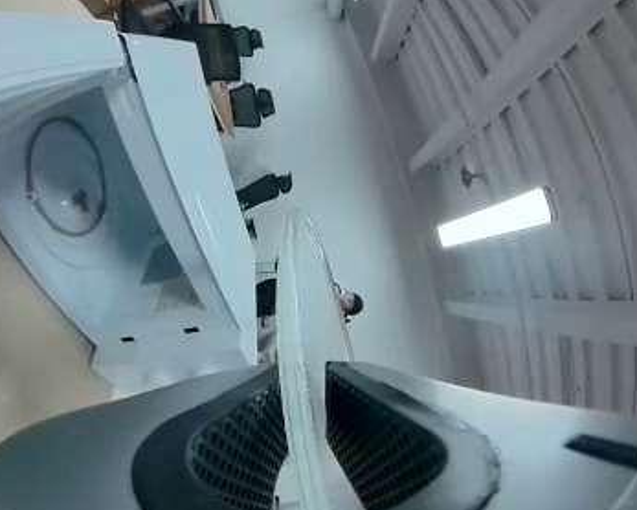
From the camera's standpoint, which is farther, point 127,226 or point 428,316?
point 428,316

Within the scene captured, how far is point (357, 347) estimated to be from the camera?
3.052 metres

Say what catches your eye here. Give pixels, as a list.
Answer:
- turntable plate [311,364]

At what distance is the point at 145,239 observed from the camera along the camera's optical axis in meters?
0.485

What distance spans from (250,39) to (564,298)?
4121 mm

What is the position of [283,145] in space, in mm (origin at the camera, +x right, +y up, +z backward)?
(-414, 1301, -3126)

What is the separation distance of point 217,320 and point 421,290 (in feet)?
10.070

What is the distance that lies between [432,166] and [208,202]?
3.382 m

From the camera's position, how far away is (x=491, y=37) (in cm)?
165.3

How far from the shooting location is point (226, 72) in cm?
156.4

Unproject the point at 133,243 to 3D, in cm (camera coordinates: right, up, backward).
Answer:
(-35.1, 1.7, -46.7)

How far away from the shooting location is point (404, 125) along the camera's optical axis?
320.0cm

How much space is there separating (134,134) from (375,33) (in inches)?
173.57

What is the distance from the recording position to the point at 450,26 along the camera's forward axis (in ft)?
6.512

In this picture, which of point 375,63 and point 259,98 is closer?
point 259,98

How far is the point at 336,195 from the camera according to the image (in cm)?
313.1

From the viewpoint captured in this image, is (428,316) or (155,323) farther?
(428,316)

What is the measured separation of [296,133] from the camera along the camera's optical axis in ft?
10.309
